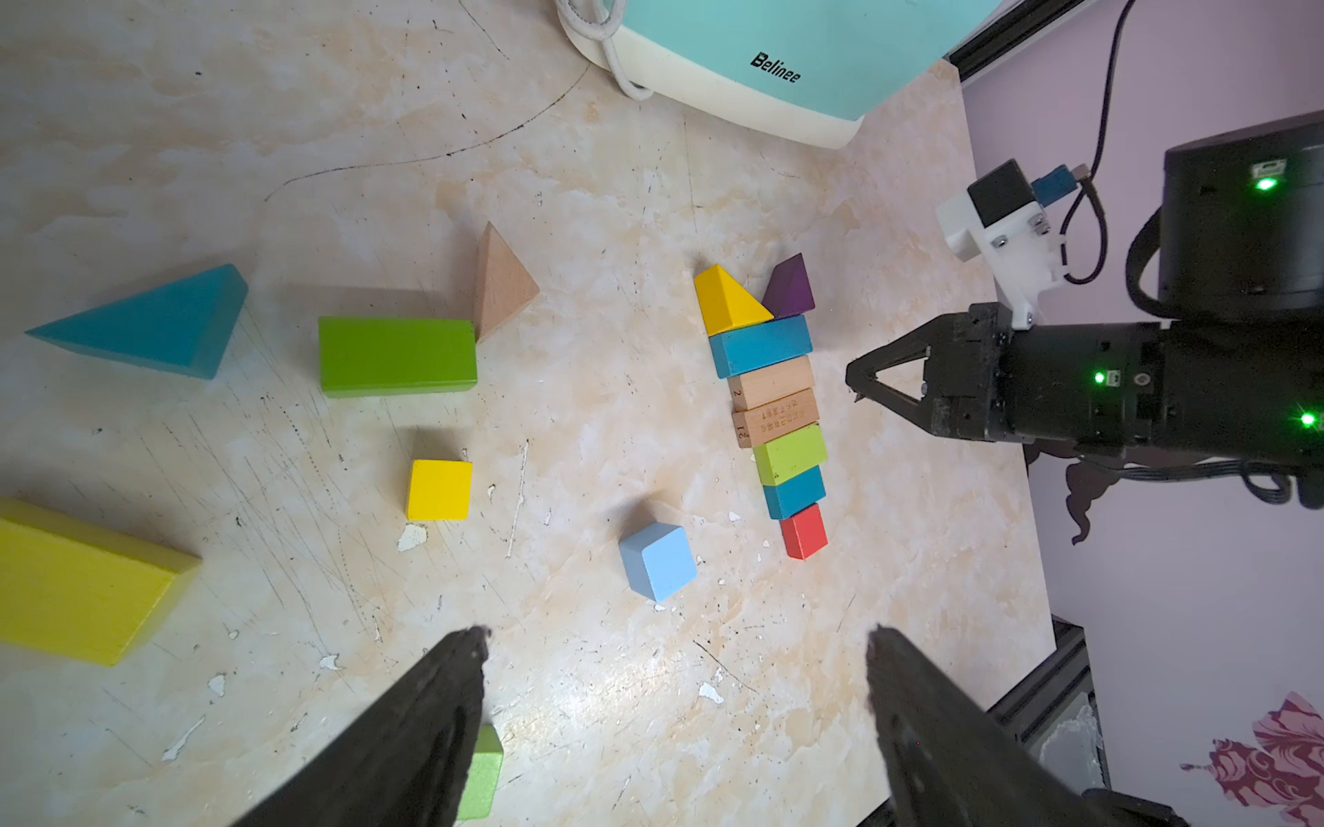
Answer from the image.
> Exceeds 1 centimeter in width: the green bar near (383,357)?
yes
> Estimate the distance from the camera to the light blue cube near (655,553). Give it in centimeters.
25.6 centimeters
